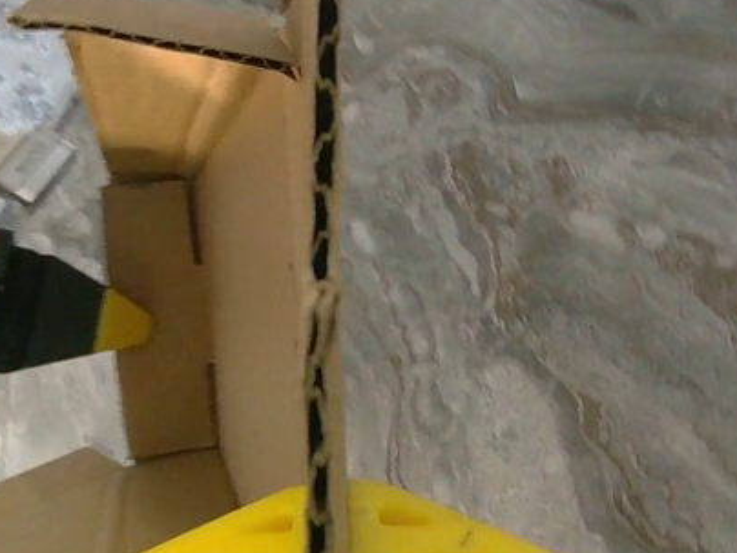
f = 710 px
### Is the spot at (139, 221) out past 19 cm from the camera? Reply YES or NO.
YES

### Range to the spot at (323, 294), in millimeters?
63 mm

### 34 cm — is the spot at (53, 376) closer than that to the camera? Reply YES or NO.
NO

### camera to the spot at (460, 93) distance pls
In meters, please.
0.504 m

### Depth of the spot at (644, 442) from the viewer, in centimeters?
36.2 cm

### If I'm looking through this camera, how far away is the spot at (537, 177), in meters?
0.449 m

